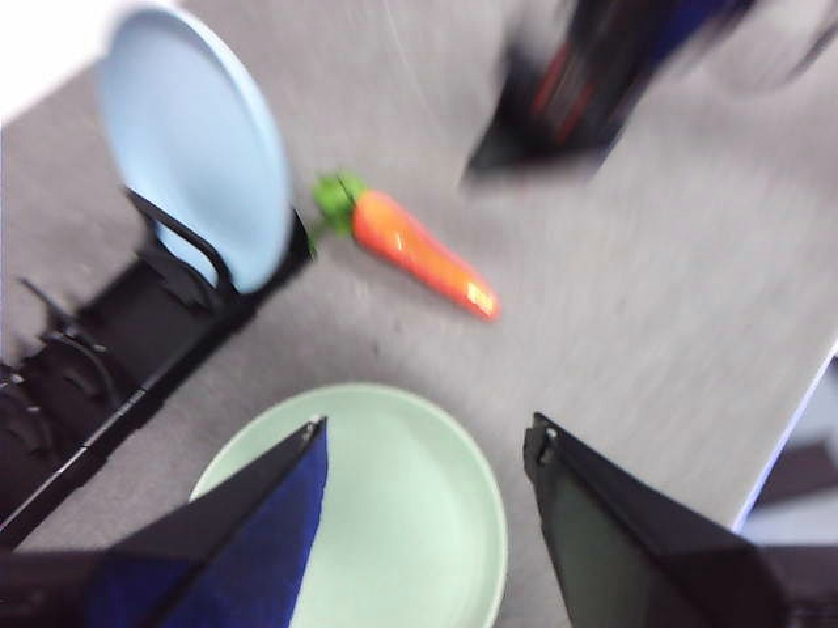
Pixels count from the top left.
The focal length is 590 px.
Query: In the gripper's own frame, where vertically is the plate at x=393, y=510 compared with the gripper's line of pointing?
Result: 0.177m down
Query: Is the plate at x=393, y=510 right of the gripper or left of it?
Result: left
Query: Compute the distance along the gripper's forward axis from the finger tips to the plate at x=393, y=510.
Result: about 0.204m
